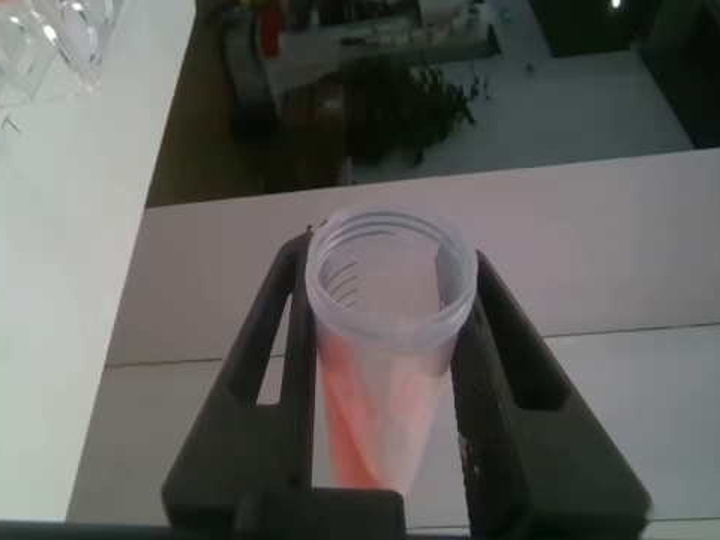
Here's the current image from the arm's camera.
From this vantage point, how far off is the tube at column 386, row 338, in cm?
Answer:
About 9.6 centimeters from the camera.
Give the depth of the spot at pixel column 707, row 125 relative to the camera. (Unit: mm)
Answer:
3645 millimeters, roughly.
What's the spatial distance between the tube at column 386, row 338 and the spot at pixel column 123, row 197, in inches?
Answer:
Straight line: 14.9 inches.
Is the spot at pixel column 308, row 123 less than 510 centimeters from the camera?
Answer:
yes
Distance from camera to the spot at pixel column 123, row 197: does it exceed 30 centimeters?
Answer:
yes
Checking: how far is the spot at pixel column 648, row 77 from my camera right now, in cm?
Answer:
It's roughly 421.6 centimeters from the lens.
